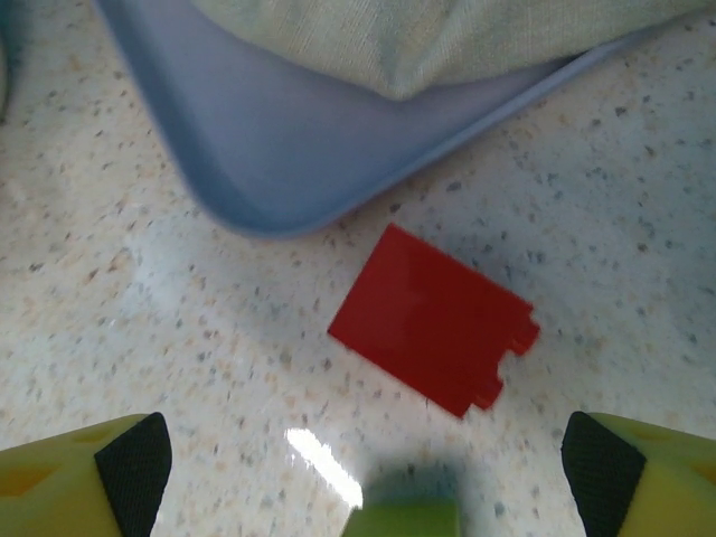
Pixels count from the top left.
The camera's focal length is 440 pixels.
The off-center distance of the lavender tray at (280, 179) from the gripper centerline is 2.7cm left.
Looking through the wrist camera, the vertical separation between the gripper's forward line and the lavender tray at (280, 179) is 3.7cm up.
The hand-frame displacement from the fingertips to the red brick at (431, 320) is 1.5cm right, 1.8cm up and 1.8cm forward.
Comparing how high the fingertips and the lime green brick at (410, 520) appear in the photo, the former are higher.
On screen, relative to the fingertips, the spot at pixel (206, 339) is higher.
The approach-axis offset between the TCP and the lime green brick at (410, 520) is 0.9cm.
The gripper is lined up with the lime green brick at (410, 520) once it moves 1.2cm right and 4.2cm down.
